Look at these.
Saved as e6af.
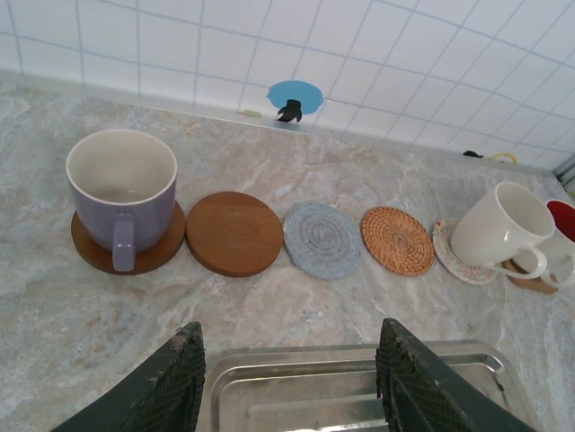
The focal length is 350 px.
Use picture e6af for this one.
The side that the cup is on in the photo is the left.
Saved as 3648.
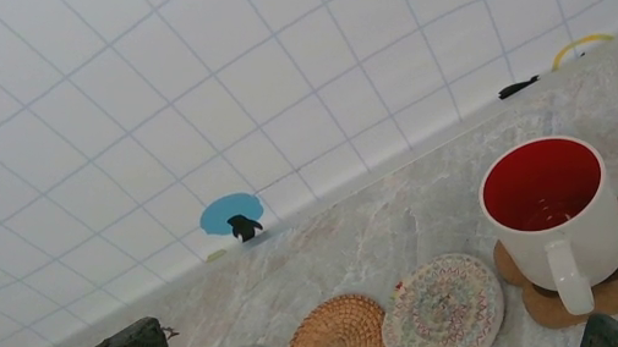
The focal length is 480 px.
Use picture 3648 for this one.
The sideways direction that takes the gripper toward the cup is right.
